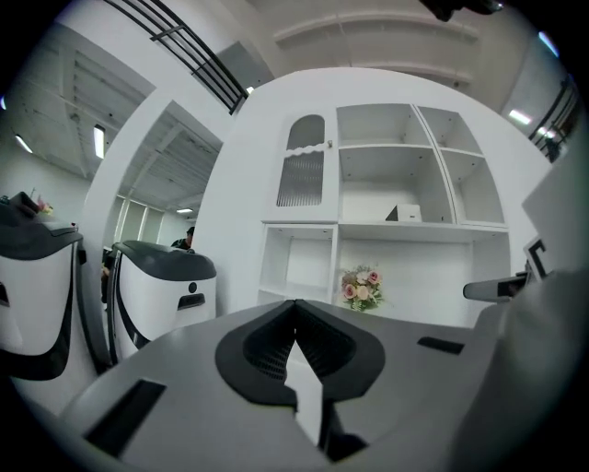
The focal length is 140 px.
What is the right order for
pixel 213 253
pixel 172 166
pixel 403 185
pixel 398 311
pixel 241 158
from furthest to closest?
pixel 172 166 → pixel 241 158 → pixel 213 253 → pixel 403 185 → pixel 398 311

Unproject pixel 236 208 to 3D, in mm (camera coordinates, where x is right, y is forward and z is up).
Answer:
(-431, 1000, 195)

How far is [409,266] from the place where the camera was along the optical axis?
0.51 metres

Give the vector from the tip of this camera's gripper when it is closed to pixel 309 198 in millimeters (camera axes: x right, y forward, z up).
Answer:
(52, 375, 182)

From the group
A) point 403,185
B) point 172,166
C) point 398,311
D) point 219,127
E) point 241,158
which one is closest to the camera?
point 398,311

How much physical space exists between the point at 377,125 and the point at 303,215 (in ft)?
2.31

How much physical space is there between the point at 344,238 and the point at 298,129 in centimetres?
58.4

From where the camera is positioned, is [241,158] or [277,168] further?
[241,158]

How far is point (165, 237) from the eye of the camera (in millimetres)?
4122

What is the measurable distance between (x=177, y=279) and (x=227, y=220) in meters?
0.60

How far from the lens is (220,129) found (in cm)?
132.7

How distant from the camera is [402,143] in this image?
0.60 metres

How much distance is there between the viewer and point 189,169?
88.66 inches

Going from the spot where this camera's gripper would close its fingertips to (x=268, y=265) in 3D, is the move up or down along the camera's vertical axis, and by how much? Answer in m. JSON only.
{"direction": "down", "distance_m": 0.076}

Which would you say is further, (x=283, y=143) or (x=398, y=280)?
(x=283, y=143)

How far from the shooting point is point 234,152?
1225 mm

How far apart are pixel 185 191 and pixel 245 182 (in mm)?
3471

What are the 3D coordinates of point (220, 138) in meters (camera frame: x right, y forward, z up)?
(-0.864, 1.352, 1.142)

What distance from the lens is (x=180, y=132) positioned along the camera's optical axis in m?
1.29

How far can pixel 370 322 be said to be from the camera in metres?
0.07

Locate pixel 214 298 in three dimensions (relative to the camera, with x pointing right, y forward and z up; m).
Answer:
(-0.478, 0.742, -0.391)

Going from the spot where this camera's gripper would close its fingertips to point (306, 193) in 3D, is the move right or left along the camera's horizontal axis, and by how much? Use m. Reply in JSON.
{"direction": "right", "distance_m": 0.043}

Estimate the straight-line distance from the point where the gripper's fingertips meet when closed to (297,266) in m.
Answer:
0.61

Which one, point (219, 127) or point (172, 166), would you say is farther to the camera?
point (172, 166)

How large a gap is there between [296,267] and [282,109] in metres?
1.48

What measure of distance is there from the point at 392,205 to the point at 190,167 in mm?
3169

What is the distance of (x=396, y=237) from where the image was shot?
0.50 m
